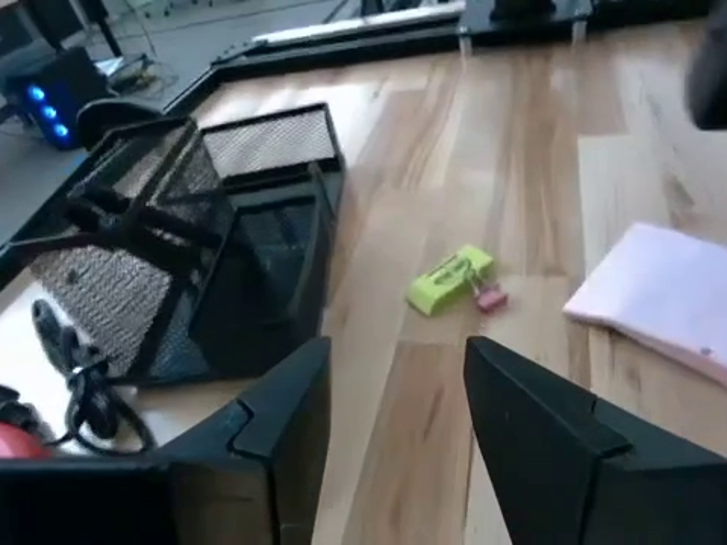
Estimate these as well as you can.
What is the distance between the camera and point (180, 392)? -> Around 25.3 cm.
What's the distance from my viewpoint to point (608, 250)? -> It's roughly 26.0 cm from the lens.
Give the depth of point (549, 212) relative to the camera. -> That's 29.4 cm.
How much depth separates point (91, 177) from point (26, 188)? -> Looks like 256.0 cm.
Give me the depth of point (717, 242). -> Estimated at 24.7 cm.
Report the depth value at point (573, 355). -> Depth: 21.8 cm.
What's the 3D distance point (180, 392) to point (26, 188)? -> Best guess: 318.9 cm.
